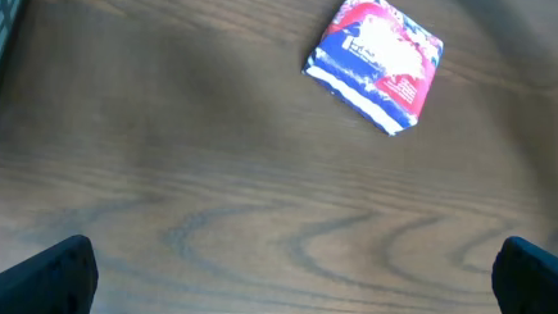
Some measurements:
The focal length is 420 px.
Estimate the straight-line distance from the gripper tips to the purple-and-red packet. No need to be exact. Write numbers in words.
thirty-nine centimetres
